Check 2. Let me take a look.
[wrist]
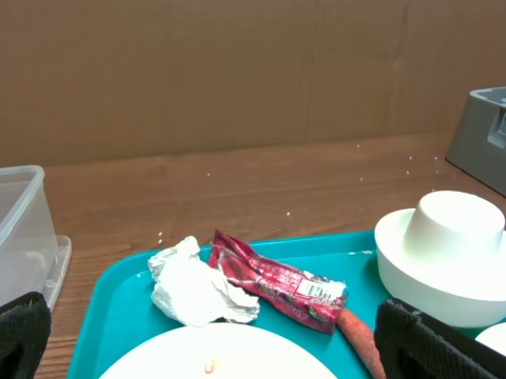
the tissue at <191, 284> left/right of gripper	Left
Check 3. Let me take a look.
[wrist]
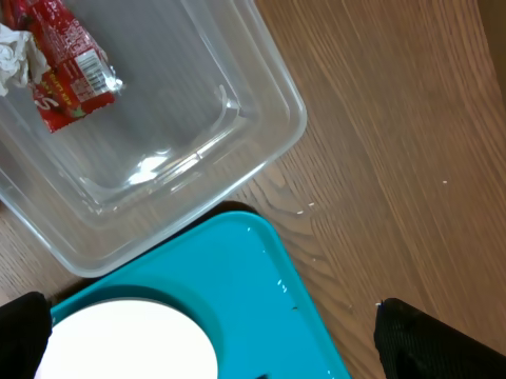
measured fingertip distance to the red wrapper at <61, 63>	23 cm
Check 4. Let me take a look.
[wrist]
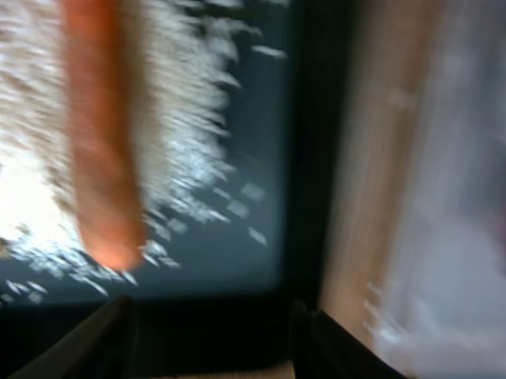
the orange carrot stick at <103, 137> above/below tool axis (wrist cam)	Up 4 cm
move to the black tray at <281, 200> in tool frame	Right 3 cm, up 0 cm, forward 7 cm
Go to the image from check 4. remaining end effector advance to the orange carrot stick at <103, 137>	4 cm
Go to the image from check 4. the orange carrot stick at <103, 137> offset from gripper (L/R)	Left 4 cm
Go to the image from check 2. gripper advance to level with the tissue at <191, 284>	15 cm
